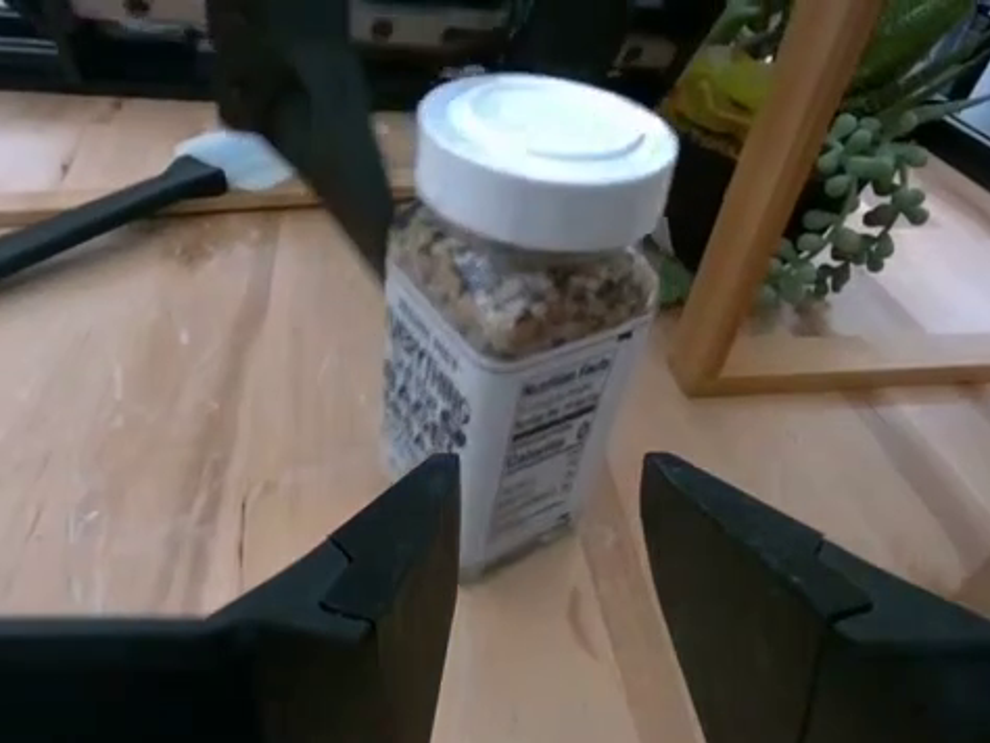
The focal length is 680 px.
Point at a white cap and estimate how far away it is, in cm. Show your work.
Location: (546, 155)
Endpoints: (419, 140), (667, 186)
Size in the image = √((667 - 419)² + (186 - 140)²) = 252 px
Real size ≈ 4.4 cm
Distance from the camera = focal length · real size / size in the image = 680 · 4.4 / 252 = 11.9 cm
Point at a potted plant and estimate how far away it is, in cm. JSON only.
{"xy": [723, 105], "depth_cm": 23.5}
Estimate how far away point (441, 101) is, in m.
0.123
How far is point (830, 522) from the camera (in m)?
0.195
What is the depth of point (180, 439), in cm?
18.9
